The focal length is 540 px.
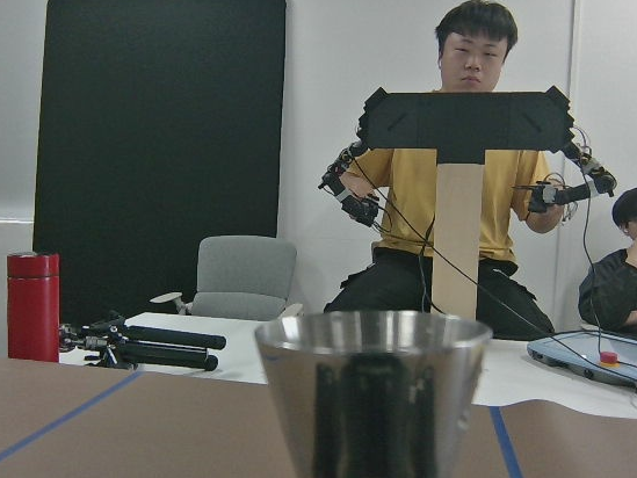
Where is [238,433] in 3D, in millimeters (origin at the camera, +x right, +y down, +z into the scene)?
(-72, 175, 489)

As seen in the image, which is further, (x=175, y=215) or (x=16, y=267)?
(x=175, y=215)

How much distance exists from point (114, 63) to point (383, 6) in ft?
4.035

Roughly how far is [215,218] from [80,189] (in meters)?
0.645

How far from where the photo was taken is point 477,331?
273mm

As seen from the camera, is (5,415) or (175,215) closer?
(5,415)

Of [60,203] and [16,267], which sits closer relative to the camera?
[16,267]

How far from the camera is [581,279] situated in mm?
2323

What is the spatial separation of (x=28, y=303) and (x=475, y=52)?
1106 millimetres

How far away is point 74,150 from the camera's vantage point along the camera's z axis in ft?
8.097

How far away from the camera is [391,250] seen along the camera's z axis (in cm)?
162.7

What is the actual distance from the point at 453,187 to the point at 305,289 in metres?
1.445

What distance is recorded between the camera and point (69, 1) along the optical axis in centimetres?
245.5

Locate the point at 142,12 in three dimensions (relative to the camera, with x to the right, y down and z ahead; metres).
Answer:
(-0.789, -1.016, 2.409)

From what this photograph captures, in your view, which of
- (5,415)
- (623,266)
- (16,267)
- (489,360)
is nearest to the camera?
(5,415)

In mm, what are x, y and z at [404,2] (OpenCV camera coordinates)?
(376, -1035, 2347)

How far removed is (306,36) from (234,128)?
52.6 centimetres

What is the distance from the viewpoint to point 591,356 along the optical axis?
991 millimetres

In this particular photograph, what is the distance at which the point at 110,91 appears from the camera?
2.435 meters

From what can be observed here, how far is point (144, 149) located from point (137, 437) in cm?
213.0

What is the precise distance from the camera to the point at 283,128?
245.1 centimetres

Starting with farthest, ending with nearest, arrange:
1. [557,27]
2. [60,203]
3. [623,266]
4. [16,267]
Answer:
[60,203] > [557,27] > [623,266] > [16,267]

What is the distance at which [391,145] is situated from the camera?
3.807 ft
